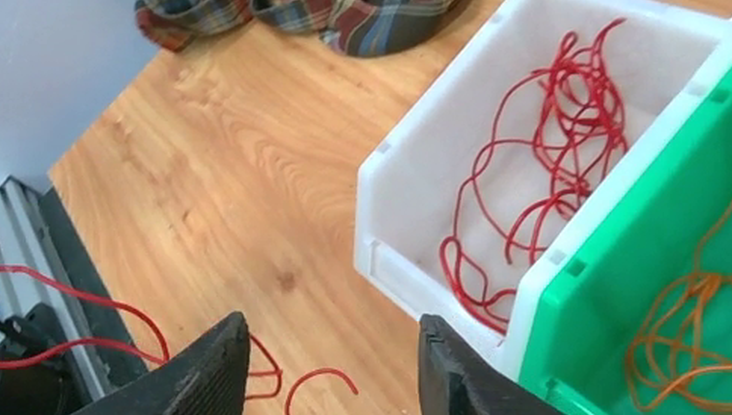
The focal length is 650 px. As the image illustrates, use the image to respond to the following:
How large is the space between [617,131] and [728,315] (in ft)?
0.37

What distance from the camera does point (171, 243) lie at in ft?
1.65

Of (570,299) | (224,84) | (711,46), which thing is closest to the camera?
(570,299)

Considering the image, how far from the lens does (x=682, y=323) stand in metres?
0.29

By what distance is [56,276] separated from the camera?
0.56 meters

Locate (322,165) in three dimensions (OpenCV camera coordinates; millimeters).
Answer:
(-30, -29, 464)

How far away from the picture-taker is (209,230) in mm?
489

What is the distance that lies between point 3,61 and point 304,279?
1.362ft

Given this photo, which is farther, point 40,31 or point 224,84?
point 40,31

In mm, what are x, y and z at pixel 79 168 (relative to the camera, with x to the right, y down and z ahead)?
(-276, -37, 627)

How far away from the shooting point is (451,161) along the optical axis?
1.184 ft

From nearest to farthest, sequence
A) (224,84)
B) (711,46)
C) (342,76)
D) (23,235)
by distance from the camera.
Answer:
(711,46) → (342,76) → (224,84) → (23,235)

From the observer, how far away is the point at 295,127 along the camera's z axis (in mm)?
499

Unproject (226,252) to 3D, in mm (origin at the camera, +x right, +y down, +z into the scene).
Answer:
(-101, 33, 469)

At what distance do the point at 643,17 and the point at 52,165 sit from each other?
0.57 meters

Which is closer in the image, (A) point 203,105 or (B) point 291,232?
(B) point 291,232

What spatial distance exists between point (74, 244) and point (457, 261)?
393 mm

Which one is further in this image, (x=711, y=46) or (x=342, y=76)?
(x=342, y=76)

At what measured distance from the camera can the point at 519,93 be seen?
1.197ft

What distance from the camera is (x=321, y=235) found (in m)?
0.43

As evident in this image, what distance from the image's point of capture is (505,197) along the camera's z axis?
1.222 feet

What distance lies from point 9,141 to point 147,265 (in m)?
0.28

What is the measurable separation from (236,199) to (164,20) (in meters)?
0.20
